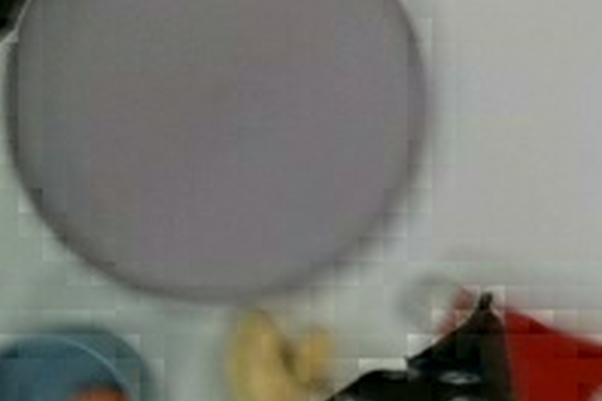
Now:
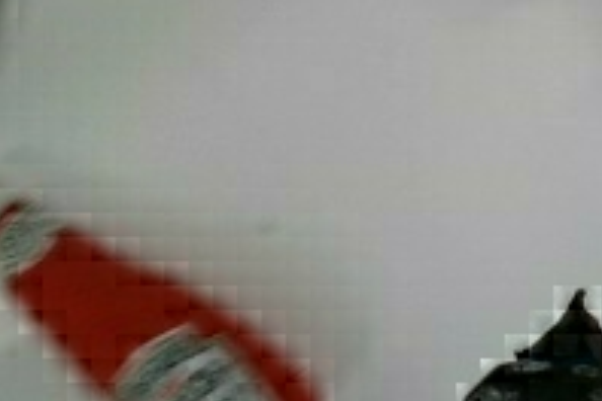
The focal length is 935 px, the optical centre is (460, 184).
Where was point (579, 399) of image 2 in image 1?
on the gripper
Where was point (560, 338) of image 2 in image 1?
on the gripper
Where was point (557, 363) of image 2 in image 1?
on the gripper
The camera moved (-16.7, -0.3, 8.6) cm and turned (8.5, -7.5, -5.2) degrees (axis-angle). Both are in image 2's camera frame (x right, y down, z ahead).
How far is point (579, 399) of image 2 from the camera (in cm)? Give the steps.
Match in image 1: it moves with the camera, so can't triangulate
Depth ≈ 12.1 cm
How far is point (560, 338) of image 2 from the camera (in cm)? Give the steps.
Match in image 1: it moves with the camera, so can't triangulate
Depth ≈ 14.4 cm
